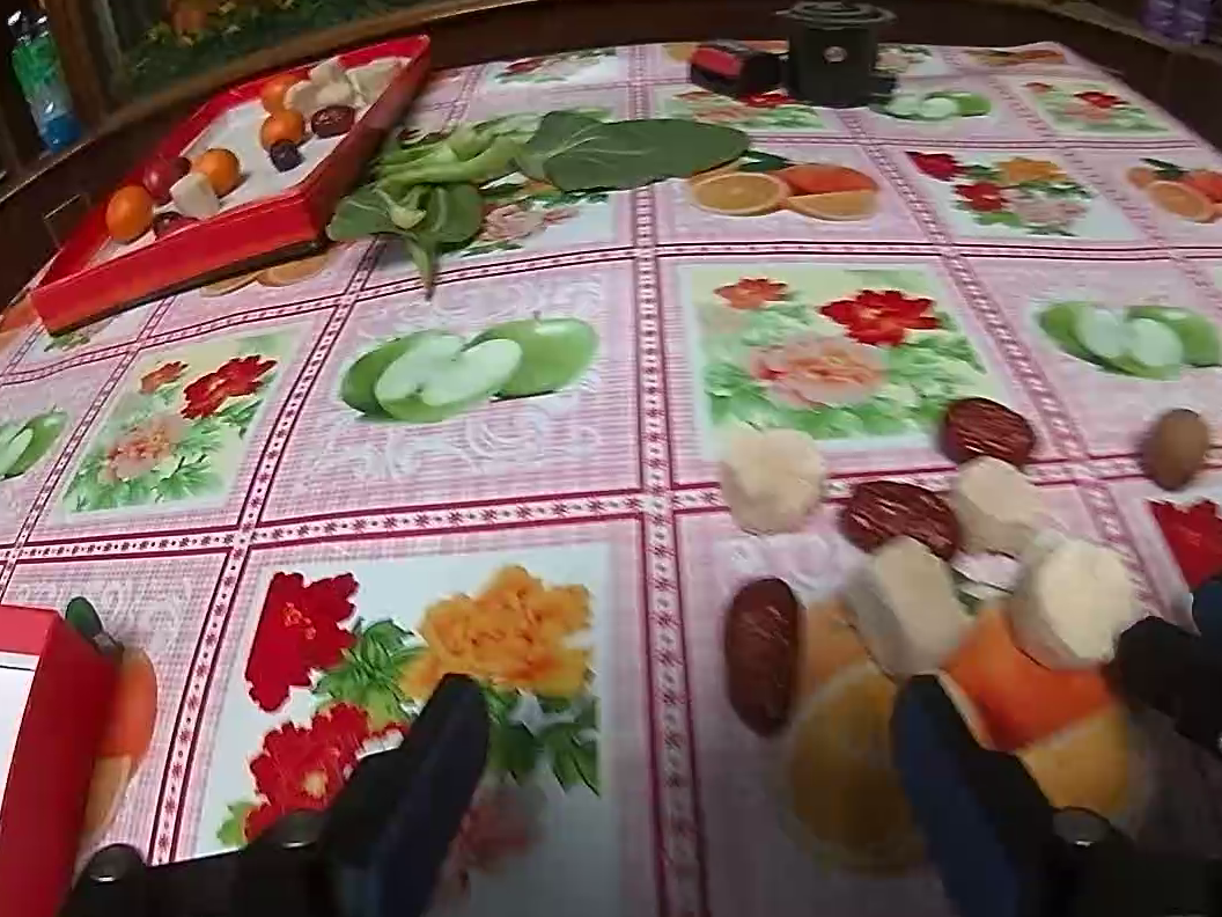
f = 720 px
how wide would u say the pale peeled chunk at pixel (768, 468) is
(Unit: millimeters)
21 mm
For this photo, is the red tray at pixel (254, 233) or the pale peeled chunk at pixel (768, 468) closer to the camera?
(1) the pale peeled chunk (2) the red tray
(1) the pale peeled chunk
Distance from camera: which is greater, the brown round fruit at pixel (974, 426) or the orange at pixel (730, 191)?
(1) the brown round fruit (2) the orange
(2) the orange
